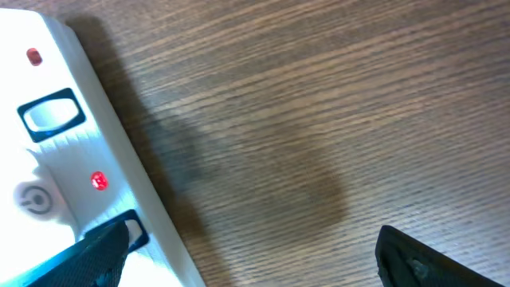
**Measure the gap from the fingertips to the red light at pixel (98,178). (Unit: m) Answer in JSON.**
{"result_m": 0.065}

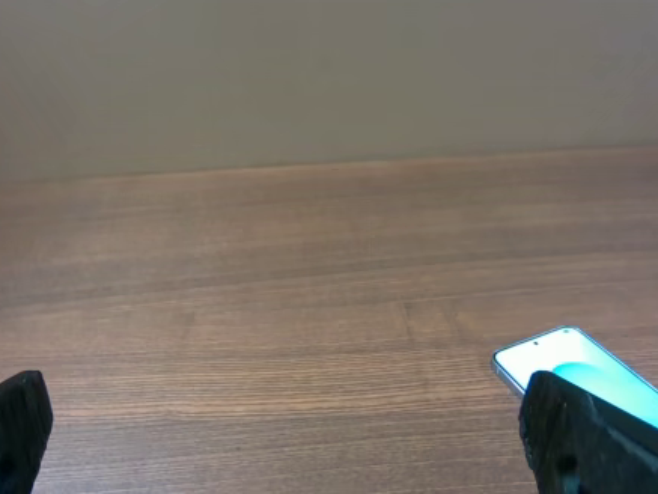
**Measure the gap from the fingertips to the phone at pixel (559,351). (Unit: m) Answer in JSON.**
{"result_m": 0.281}

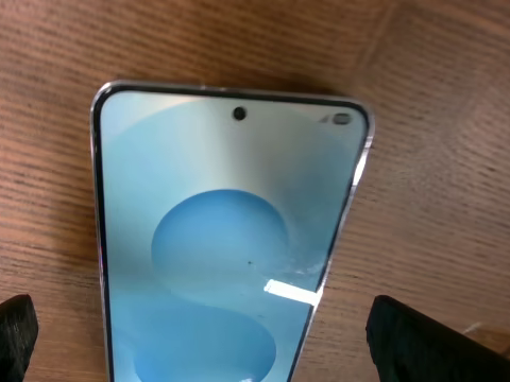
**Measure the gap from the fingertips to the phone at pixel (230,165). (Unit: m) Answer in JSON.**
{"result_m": 0.042}

